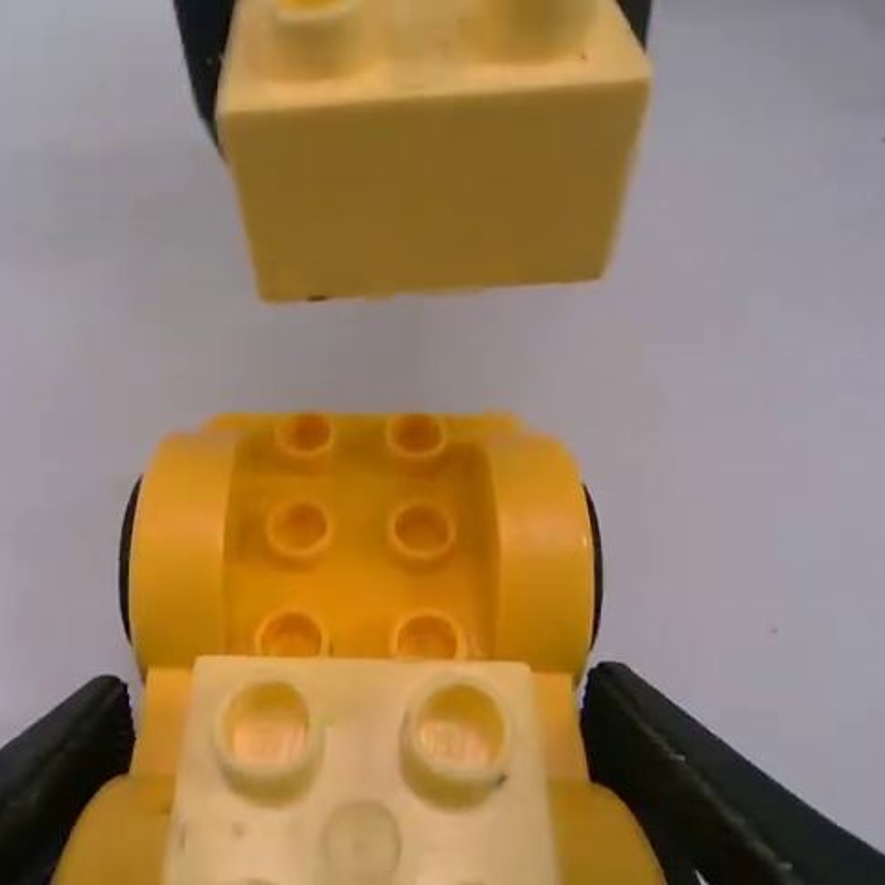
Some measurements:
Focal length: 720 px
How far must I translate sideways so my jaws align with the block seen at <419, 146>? Right 0.5 cm.
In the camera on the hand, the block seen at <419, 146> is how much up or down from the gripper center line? Up 6.9 cm.
